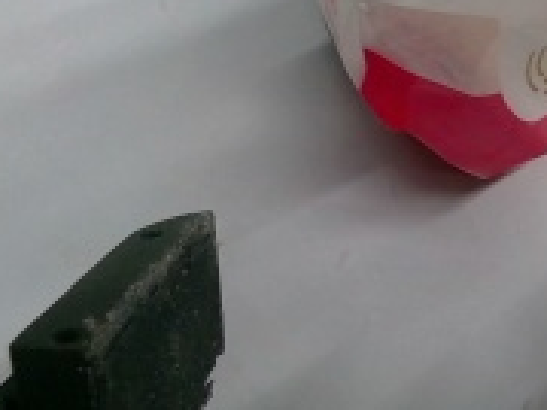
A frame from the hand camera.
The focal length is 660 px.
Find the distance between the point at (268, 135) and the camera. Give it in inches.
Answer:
~6.4in.
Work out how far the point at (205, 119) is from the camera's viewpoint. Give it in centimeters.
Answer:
~16.4cm.
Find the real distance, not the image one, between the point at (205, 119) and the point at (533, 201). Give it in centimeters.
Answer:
~8.1cm.
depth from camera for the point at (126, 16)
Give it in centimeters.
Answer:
~18.3cm.
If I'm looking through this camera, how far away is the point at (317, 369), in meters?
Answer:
~0.131m.
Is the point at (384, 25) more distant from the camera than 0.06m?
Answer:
Yes.
